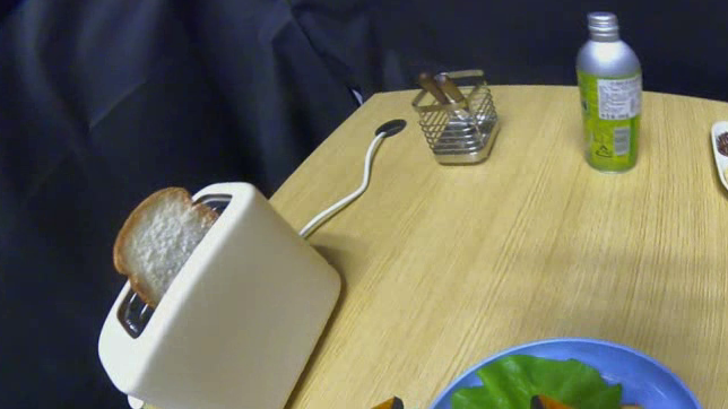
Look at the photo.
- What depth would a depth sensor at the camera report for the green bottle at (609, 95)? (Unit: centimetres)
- approximately 27.7 centimeters
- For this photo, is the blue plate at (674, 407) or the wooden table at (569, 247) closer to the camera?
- the blue plate
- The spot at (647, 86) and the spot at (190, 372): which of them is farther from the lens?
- the spot at (647, 86)
